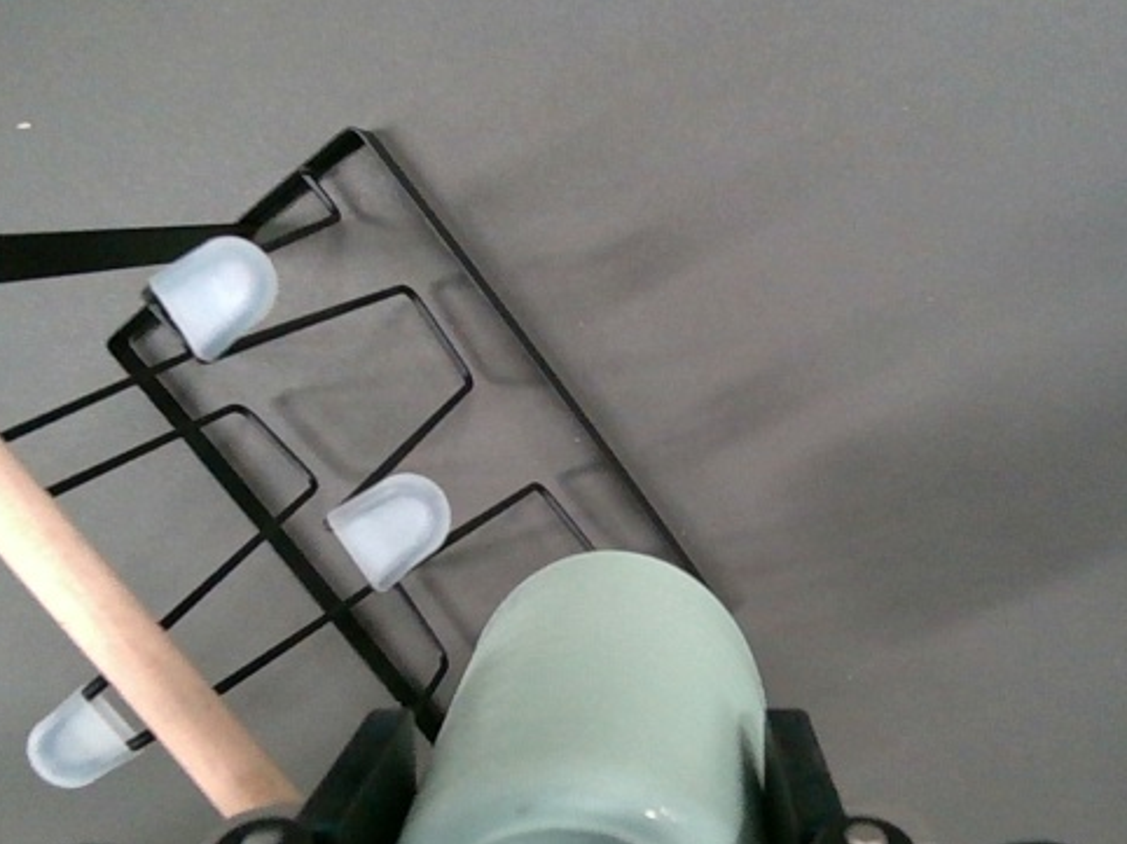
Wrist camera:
Ranking the cup and the pale-tipped prong by depth, the farther comes out as the pale-tipped prong.
The width across the pale-tipped prong works out to 2.5cm.
